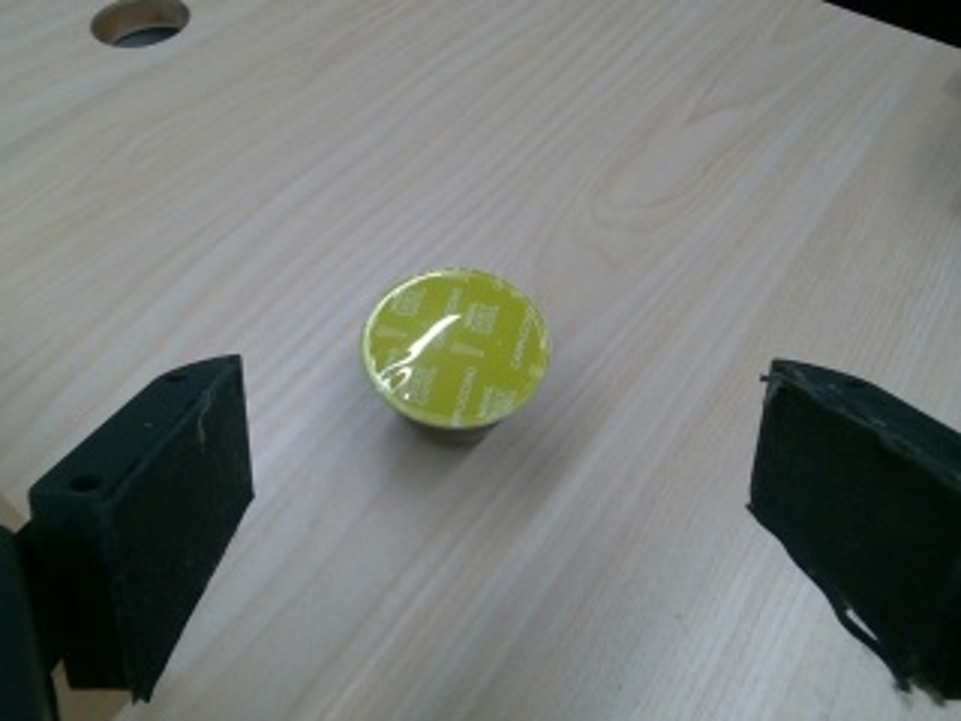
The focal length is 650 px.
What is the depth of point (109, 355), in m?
0.223
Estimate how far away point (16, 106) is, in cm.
29.7
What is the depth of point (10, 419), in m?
0.209
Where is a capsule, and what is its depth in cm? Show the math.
Pixel: (454, 349)
Edges: (382, 296), (526, 399)
Apparent size = sqrt((526 - 382)^2 + (399 - 296)^2) = 177 px
Real size: about 5.2 cm
Depth = focal length * real size / apparent size = 650 * 5.2 / 177 = 19.1 cm
